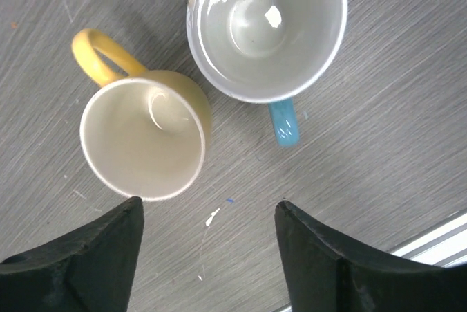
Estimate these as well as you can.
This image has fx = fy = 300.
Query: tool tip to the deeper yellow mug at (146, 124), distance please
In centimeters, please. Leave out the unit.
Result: 15.4
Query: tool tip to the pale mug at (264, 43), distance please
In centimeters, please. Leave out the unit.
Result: 16.0
